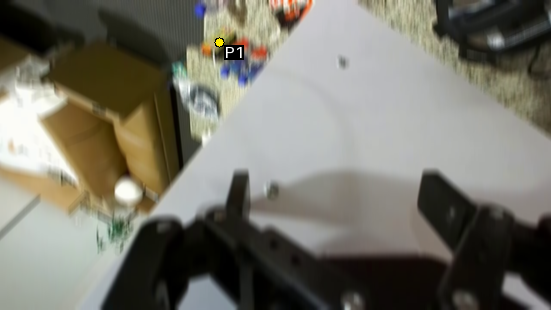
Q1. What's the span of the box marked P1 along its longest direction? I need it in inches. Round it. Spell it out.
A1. Five inches

